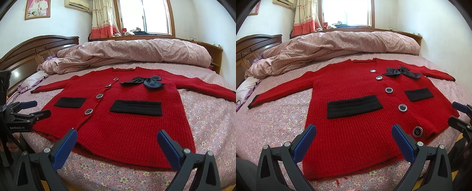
1. Is pixel (85, 105) nearer the camera than pixel (96, 137), or is it the reverse?
pixel (96, 137)
2. How big is the depth gap between pixel (160, 61) and pixel (54, 133) (cm)?
42.0 cm
3. Depth of pixel (74, 148) from the viewer (cm)?
14.8 cm
4. Please tell me the depth of pixel (193, 93) as seen from the camera. Use cm.
24.0 cm
5. What is the depth value of pixel (171, 125) (cm)?
15.4 cm
6. Work out how far pixel (96, 137) is from pixel (74, 148). Use cm.
5.4 cm
